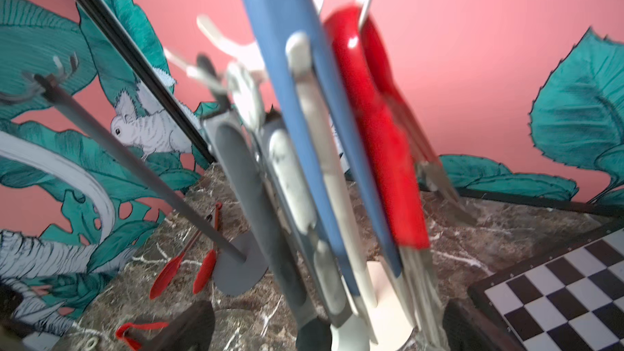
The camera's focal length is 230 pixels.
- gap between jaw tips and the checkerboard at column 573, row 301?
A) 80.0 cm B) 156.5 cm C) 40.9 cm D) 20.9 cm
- C
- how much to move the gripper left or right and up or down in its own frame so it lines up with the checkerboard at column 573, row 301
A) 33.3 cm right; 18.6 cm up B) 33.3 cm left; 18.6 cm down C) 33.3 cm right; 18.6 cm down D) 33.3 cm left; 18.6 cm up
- C
